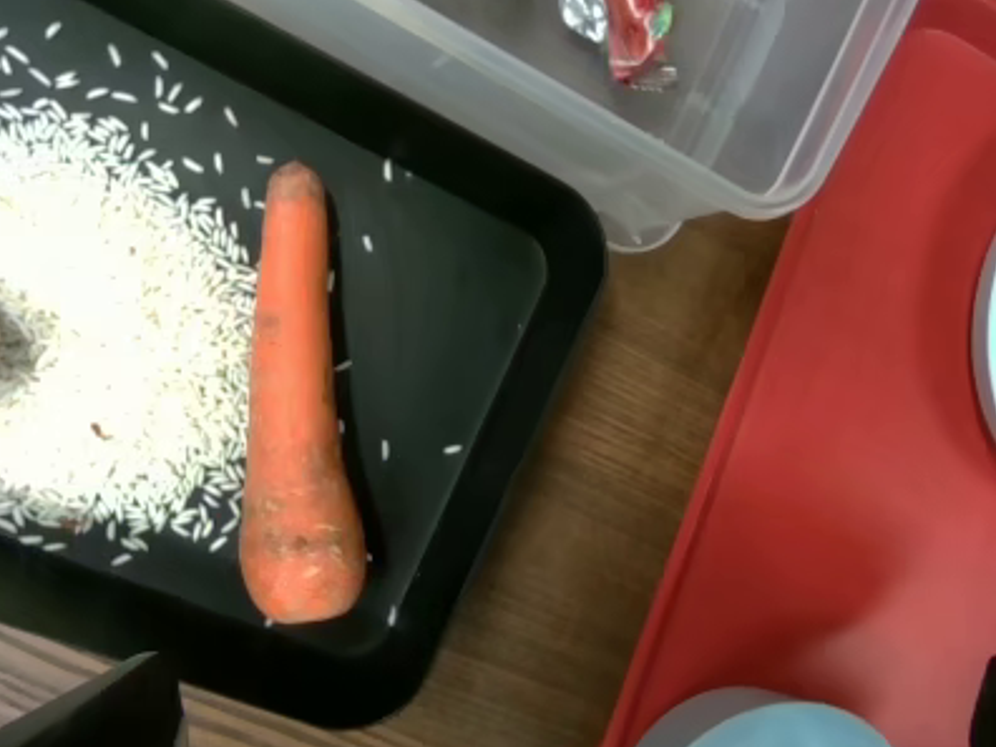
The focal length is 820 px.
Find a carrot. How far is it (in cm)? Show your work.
Pixel: (300, 519)
Edges: (301, 167), (301, 622)
Size in the image = 622 - 167 = 455 px
True size: about 14.5 cm
Distance from the camera = focal length * true size / size in the image = 820 * 14.5 / 455 = 26.1 cm
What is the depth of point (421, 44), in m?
0.201
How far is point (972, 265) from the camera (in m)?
0.352
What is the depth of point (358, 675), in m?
0.282
